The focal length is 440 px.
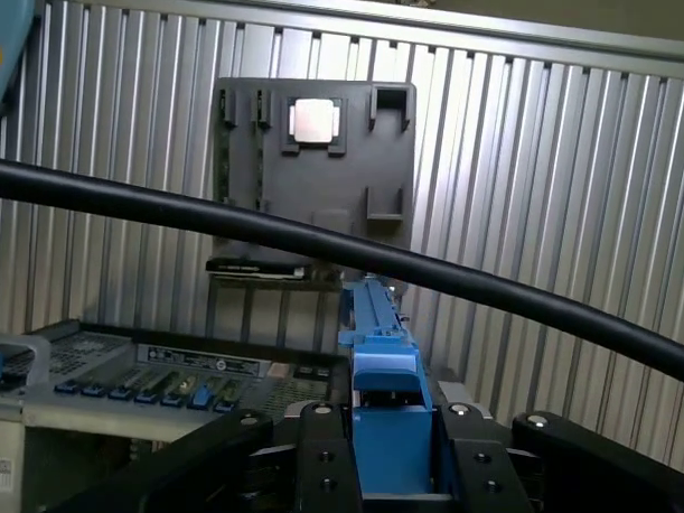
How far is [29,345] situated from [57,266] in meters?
0.160

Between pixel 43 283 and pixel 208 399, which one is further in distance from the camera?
pixel 43 283

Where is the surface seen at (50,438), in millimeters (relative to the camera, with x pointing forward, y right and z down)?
(347, -232, 145)

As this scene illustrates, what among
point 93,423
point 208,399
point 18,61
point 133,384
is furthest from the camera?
point 18,61

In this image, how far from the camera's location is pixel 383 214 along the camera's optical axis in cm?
42.0

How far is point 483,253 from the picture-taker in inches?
18.28

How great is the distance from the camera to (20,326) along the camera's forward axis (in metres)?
0.474

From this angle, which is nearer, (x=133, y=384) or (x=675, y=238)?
(x=133, y=384)

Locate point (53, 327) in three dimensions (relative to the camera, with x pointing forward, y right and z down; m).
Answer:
(0.427, -0.282, 0.069)

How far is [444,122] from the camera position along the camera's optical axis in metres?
0.457

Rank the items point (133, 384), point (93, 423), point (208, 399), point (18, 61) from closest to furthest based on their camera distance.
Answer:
point (93, 423) < point (208, 399) < point (133, 384) < point (18, 61)

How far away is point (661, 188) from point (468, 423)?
479 millimetres

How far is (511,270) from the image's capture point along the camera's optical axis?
1.524 feet

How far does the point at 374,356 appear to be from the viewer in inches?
4.80

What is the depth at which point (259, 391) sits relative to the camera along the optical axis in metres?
0.384

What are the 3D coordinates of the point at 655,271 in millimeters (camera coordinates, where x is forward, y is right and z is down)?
(459, 333, 16)

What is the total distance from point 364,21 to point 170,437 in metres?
0.426

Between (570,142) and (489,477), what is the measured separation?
45.8 cm

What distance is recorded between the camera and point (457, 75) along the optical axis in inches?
17.84

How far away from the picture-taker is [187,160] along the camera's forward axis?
18.27 inches

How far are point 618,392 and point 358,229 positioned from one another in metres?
0.332

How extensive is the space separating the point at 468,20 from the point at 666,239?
12.16 inches

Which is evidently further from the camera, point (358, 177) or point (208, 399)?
point (358, 177)
